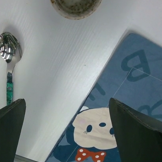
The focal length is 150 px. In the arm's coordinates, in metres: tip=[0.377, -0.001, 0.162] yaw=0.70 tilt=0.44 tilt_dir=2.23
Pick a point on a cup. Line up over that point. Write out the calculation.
Cup: pixel (75, 0)
Where the gripper would land: (65, 58)
Error right in the picture ~ 0.016 m
Error up in the picture ~ 0.094 m
Picture right, in the arm's axes = (cos(yaw), sin(yaw)) = (cos(0.70), sin(0.70)) = (0.765, 0.644)
Picture up, in the arm's axes = (-sin(yaw), cos(yaw)) = (-0.644, 0.765)
Move = error right * picture right + error up * picture up = 0.016 * (0.765, 0.644) + 0.094 * (-0.644, 0.765) = (-0.048, 0.082) m
New position = tip + move = (0.377, -0.001) + (-0.048, 0.082) = (0.329, 0.081) m
Distance to move = sqrt((-0.048)**2 + 0.082**2) = 0.095 m
Lined up before the move (within 0.02 m)? 0.095 >= 0.02, so no
